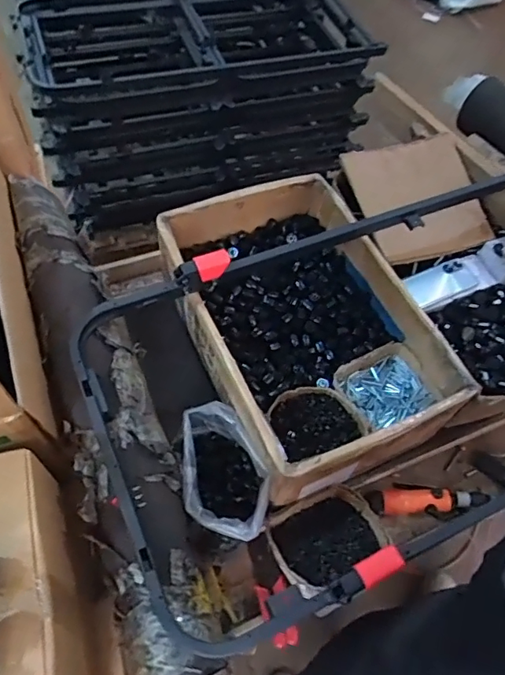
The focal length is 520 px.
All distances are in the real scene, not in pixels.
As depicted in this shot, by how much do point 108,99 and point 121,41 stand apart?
0.542 metres

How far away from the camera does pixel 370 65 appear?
157.6cm

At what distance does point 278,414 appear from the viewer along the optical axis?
0.862 meters

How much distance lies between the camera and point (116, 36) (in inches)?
72.80

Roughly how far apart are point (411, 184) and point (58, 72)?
146.5 centimetres

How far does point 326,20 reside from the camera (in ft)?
6.010

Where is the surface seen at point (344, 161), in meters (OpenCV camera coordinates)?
(0.186, -0.354, 1.047)

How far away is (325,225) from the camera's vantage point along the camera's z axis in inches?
41.58

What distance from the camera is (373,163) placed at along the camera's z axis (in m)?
1.062

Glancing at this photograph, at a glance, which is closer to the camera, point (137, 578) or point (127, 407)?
point (137, 578)

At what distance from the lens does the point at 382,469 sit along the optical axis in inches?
35.45

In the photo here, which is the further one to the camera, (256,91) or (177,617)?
(256,91)

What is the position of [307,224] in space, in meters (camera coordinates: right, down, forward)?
(0.111, -0.230, 1.055)

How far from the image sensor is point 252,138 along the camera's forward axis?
1.750m

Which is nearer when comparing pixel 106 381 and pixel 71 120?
pixel 106 381

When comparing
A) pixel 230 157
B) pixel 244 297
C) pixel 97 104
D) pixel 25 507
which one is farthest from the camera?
pixel 230 157

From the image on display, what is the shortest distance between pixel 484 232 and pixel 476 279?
0.315 feet

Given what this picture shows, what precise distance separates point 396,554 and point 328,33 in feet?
6.157

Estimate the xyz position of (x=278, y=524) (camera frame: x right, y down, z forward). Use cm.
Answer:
(4.0, 29.3, 81.7)

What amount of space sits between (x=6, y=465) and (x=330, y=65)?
142.2 cm

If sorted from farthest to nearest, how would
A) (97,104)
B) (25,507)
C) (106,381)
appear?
(97,104), (106,381), (25,507)

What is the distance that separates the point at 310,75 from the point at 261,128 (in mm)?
250

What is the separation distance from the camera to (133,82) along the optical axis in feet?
4.754
